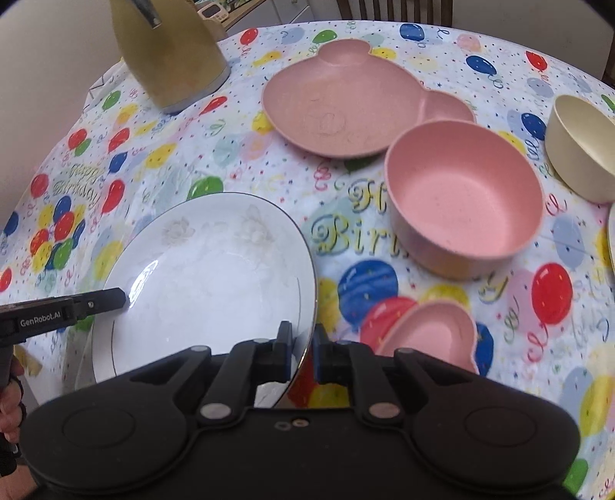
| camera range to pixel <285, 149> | 27.4 cm |
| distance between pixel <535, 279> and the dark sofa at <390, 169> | Dark sofa not visible |
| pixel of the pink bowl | <465, 204> |
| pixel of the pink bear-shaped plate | <346, 108> |
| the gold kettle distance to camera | 29.4 cm |
